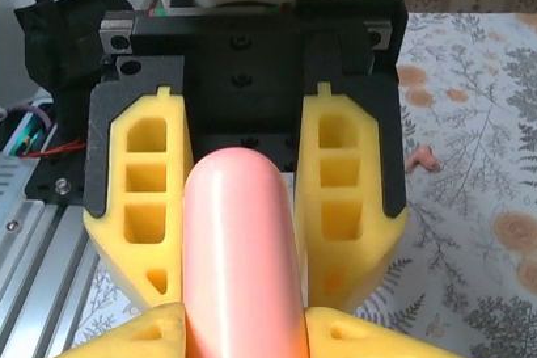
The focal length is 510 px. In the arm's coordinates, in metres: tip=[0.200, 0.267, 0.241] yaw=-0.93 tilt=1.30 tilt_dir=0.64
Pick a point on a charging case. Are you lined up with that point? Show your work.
Charging case: pixel (240, 283)
Where the gripper would land if it went straight down: (247, 333)
Offset right in the picture ~ -0.001 m
Offset up in the picture ~ 0.000 m
Picture right, in the arm's axes = (cos(yaw), sin(yaw)) = (cos(-0.93), sin(-0.93)) = (0.598, -0.802)
Picture up, in the arm's axes = (-sin(yaw), cos(yaw)) = (0.802, 0.598)
Move = offset right * picture right + offset up * picture up = -0.001 * (0.598, -0.802) + 0.000 * (0.802, 0.598) = (-0.001, 0.001) m
New position = tip + move = (0.200, 0.267) + (-0.001, 0.001) = (0.199, 0.268) m
Length of the move = sqrt((-0.001)**2 + 0.001**2) = 0.001 m
Lined up (within 0.02 m)? 0.001 < 0.02, so yes
